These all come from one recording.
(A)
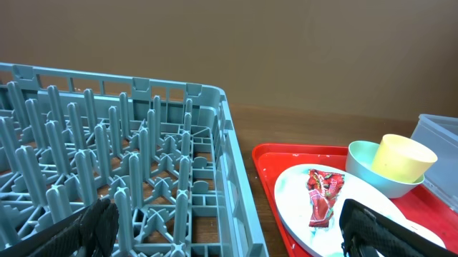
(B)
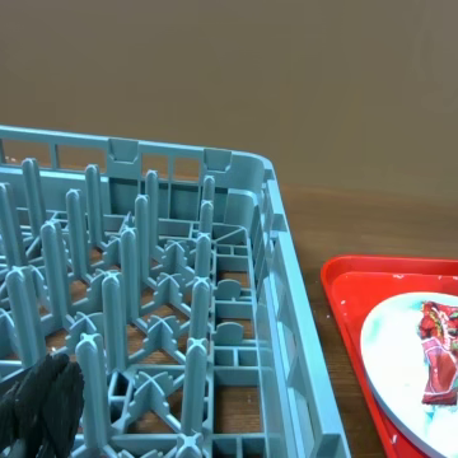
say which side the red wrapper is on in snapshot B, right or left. right
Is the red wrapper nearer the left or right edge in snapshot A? right
